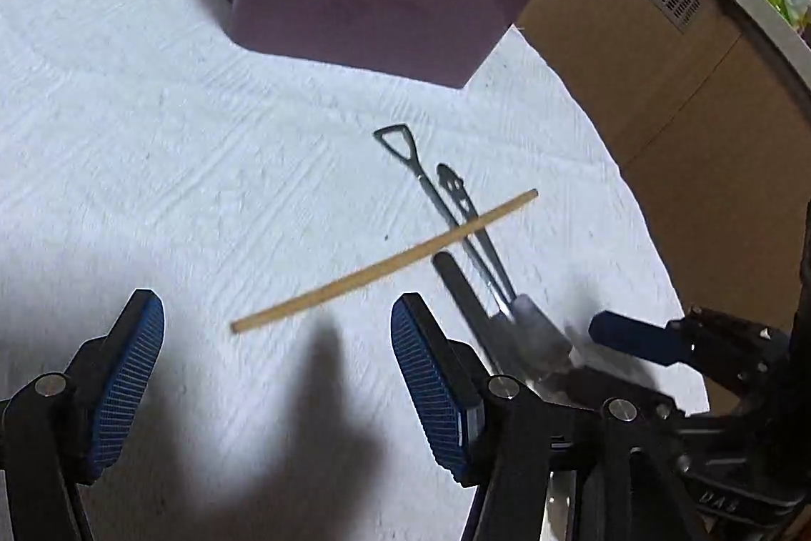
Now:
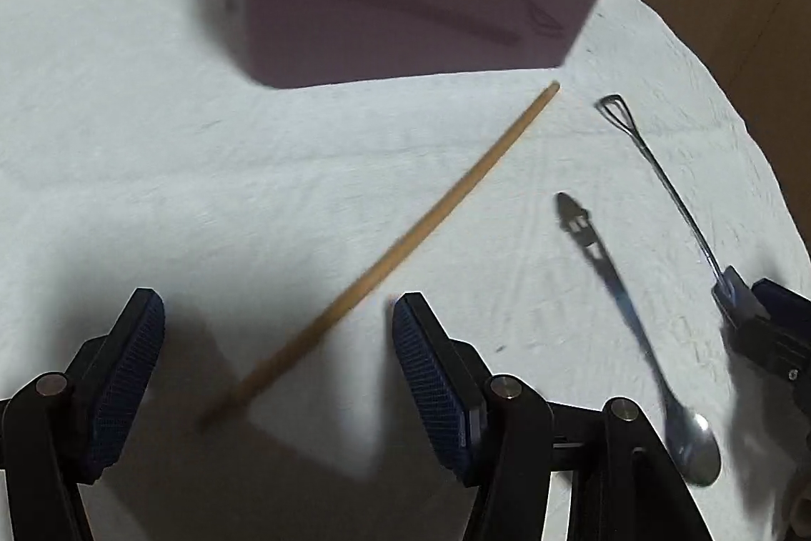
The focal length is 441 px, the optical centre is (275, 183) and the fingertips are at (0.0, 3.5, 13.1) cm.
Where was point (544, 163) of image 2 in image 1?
[431, 142]
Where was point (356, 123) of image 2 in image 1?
[302, 83]
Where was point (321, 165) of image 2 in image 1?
[275, 100]
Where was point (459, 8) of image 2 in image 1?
[390, 27]
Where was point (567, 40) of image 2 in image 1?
[468, 71]
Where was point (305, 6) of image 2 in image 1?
out of view
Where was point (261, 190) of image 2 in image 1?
[234, 104]
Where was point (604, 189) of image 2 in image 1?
[476, 171]
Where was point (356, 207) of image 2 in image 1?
[295, 130]
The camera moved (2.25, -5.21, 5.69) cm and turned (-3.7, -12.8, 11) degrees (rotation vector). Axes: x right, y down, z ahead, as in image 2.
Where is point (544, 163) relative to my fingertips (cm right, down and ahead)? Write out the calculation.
Same point in image 1: (431, 142)
Lens distortion: significant, but it mostly cancels in the depth
Corrected for the turn = (431, 142) rotated by (3.7, 12.8, -11) degrees = (540, 64)
Parallax in y = 64 - 163 = -99 px
Pixels from centre = 64 - 183 = -119 px
Depth = (focal length * move down - pixels from centre * move ahead) / parallax = (441 * (-5.21) - (-119) * 5.69) / (-99) = (-2297.61 - (-677.11)) / (-99) = -1620.5 / (-99) = 16.4 cm
Right of the camera ≈ 11.6 cm
Down from the camera ≈ -0.9 cm
Offset = (right, down, depth) - fingertips = (11.6, -0.9, 16.4) - (0.0, 3.5, 13.1) = (11.6, -4.4, 3.3) cm
Between the fingers? no
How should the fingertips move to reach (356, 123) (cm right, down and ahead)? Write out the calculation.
Same point in image 1: (302, 83)
Lens distortion: small
Corrected for the turn = (302, 83) rotated by (3.7, 12.8, -11) degrees = (381, 35)
Parallax in y = 35 - 123 = -88 px
Pixels from centre = 35 - 183 = -148 px
Depth = (focal length * move down - pixels from centre * move ahead) / parallax = (441 * (-5.21) - (-148) * 5.69) / (-88) = (-2297.61 - (-842.12)) / (-88) = -1455.49 / (-88) = 16.5 cm
Right of the camera = (x - centre x) * depth / focal length = (356 - 275) * 16.5 / 441 = 3.0 cm
Down from the camera = (y - centre y) * depth / focal length = (123 - 183) * 16.5 / 441 = -2.2 cm
Offset = (right, down, depth) - fingertips = (3.0, -2.2, 16.5) - (0.0, 3.5, 13.1) = (3.0, -5.7, 3.4) cm
Between the fingers? no
